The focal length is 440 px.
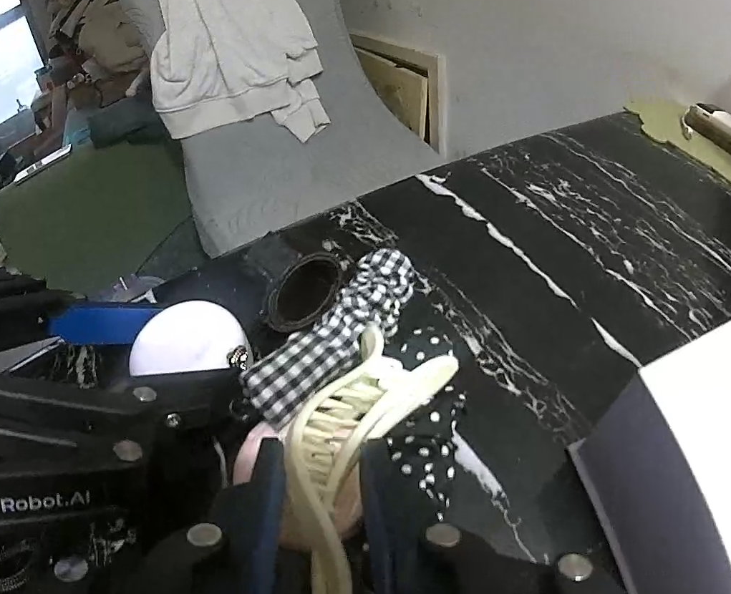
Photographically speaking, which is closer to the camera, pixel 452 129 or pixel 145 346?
pixel 145 346

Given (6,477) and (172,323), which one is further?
(172,323)

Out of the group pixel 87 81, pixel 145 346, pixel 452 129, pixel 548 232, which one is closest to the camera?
pixel 145 346

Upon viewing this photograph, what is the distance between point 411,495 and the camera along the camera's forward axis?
93 millimetres

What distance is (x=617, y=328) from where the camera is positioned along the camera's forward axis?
0.637 feet

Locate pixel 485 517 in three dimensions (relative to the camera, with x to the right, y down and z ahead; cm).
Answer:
(4.5, 7.8, 14.1)

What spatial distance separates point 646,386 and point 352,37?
3.599 ft

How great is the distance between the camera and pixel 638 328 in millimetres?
193

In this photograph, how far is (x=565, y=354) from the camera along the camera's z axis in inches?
7.33

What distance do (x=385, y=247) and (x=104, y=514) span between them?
0.632ft

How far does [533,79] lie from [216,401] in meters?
0.687

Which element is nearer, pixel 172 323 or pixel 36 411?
pixel 36 411

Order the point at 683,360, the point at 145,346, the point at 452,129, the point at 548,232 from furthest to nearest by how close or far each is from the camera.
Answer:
the point at 452,129 → the point at 548,232 → the point at 145,346 → the point at 683,360

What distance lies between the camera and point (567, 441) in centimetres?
15.8

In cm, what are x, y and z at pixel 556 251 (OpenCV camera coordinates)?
(10.9, -2.7, 23.3)

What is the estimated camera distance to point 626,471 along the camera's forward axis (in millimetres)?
120

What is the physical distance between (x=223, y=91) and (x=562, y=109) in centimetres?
57.0

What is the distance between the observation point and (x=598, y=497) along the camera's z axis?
137mm

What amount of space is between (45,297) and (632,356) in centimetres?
26.0

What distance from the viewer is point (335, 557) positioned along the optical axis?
11.0cm

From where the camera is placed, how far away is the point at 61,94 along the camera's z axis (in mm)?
1781

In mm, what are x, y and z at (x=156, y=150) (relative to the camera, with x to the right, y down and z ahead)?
(-425, -315, 808)

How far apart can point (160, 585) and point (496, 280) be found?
20.1 cm
